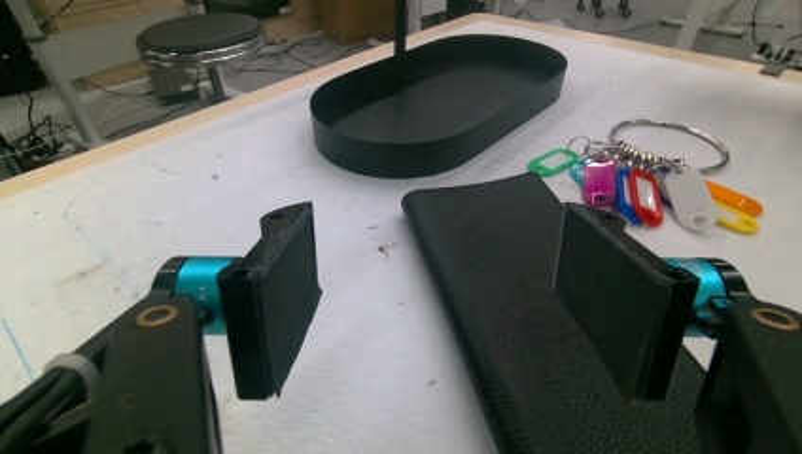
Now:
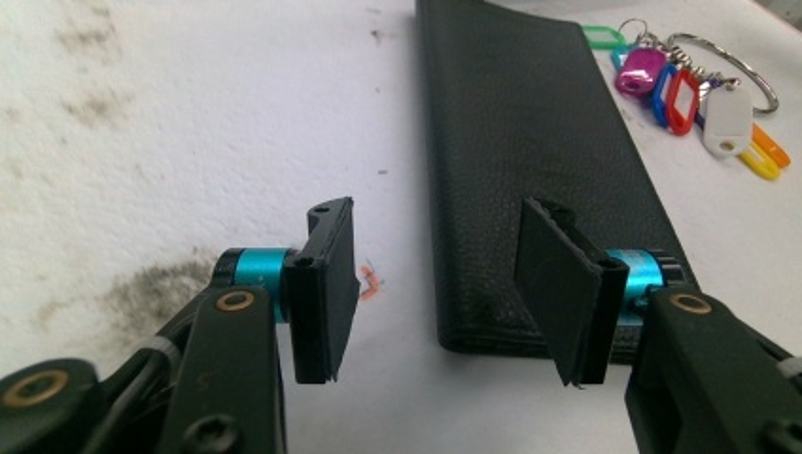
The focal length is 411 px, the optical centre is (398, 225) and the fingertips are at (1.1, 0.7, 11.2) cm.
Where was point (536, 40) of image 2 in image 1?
[502, 199]
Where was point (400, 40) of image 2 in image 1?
[402, 245]
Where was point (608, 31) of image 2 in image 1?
[560, 152]
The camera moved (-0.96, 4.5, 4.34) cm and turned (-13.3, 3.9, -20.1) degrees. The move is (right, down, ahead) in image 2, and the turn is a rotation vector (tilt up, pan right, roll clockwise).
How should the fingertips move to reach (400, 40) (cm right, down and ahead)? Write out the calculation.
Same point in image 1: (402, 245)
Lens distortion: small
With the camera's turn undone = (402, 245) rotated by (13.3, -3.9, 20.1) degrees = (384, 146)
Disparity in y = 146 - 40 = 106 px
Pixels from centre = 146 - 225 = -79 px
Depth = (focal length * move down - pixels from centre * move ahead) / disparity = (411 * 4.5 - (-79) * 4.34) / 106 = (1849.5 - (-342.86)) / 106 = 2192.36 / 106 = 20.7 cm
Right of the camera = (x - centre x) * depth / focal length = (400 - 398) * 20.7 / 411 = 0.1 cm
Down from the camera = (y - centre y) * depth / focal length = (40 - 225) * 20.7 / 411 = -9.3 cm
Offset = (right, down, depth) - fingertips = (0.1, -9.3, 20.7) - (1.1, 0.7, 11.2) = (-1.0, -10.0, 9.5) cm
Between the fingers? no
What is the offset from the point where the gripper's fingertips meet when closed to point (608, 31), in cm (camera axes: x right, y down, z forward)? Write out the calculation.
Same point in image 1: (560, 152)
Lens distortion: small
With the camera's turn undone = (560, 152) rotated by (13.3, -3.9, 20.1) degrees = (569, 112)
Disparity in y = 112 - 31 = 81 px
Pixels from centre = 112 - 225 = -113 px
Depth = (focal length * move down - pixels from centre * move ahead) / disparity = (411 * 4.5 - (-113) * 4.34) / 81 = (1849.5 - (-490.42)) / 81 = 2339.92 / 81 = 28.9 cm
Right of the camera: about 14.9 cm
Down from the camera: about -13.8 cm
Offset = (right, down, depth) - fingertips = (14.9, -13.8, 28.9) - (1.1, 0.7, 11.2) = (13.8, -14.5, 17.7) cm
Between the fingers? no
